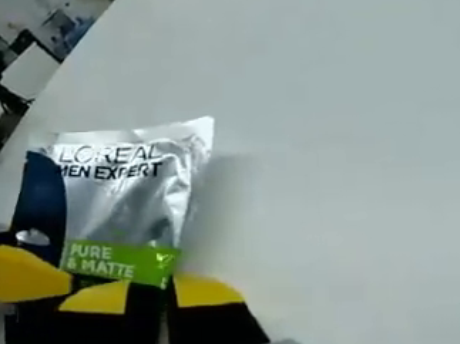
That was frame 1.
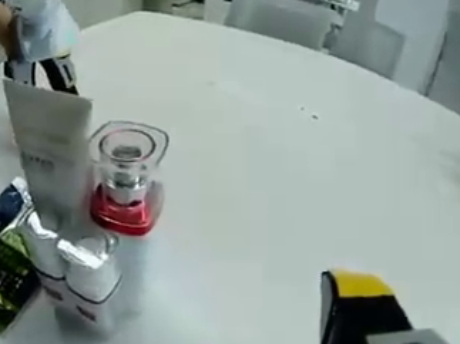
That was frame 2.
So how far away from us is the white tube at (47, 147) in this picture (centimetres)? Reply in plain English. The white tube at (47, 147) has a depth from the camera of 13.6 cm.
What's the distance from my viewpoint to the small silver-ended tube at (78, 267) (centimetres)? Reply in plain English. From the lens, the small silver-ended tube at (78, 267) is about 13.6 cm away.
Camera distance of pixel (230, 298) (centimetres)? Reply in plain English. From the viewpoint of this photo, pixel (230, 298) is 25.9 cm away.
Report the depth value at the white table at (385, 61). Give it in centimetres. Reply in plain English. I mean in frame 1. Along the camera's viewing axis, the white table at (385, 61) is 12.8 cm out.
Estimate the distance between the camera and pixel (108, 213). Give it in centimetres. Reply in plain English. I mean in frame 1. The depth of pixel (108, 213) is 12.7 cm.
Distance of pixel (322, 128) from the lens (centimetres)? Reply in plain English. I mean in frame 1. The z-distance from the camera to pixel (322, 128) is 13.1 cm.
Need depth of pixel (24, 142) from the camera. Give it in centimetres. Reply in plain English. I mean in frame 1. The photo places pixel (24, 142) at a depth of 37.2 cm.
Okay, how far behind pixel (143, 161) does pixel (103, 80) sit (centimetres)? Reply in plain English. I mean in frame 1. Subtracting the depth of pixel (143, 161) from that of pixel (103, 80) gives 18.4 cm.
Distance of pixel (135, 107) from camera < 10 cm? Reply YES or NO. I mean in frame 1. NO
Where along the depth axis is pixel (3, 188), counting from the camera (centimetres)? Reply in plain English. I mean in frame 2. Pixel (3, 188) has a depth from the camera of 27.7 cm.
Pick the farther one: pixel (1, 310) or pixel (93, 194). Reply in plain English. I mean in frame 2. Looking at pixel (1, 310) and pixel (93, 194), the one further back is pixel (1, 310).
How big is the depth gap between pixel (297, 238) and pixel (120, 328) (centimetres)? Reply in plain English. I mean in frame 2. Subtracting the depth of pixel (120, 328) from that of pixel (297, 238) gives 12.2 cm.
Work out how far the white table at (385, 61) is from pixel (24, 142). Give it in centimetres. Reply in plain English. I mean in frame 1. From the white table at (385, 61) to pixel (24, 142) it is 45.5 cm.
